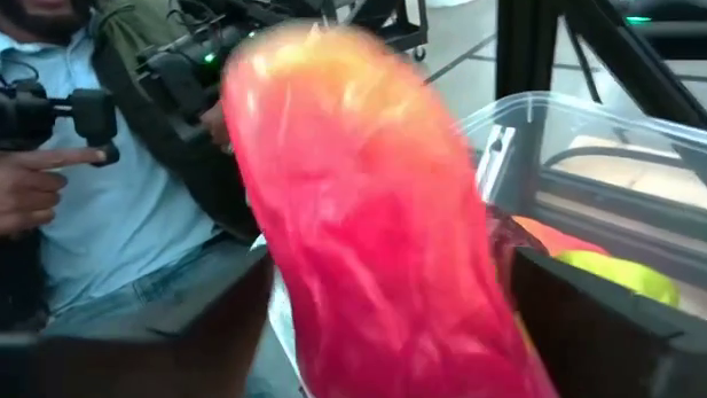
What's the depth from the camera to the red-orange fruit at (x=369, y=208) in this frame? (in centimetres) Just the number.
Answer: 9.1
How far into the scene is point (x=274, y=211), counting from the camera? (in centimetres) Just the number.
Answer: 9.5
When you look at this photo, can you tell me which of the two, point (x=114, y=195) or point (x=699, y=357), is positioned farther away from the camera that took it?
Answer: point (x=114, y=195)
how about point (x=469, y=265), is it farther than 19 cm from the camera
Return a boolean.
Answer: False
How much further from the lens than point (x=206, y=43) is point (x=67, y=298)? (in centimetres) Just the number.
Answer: 19.0
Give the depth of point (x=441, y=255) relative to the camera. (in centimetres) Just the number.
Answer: 8.9
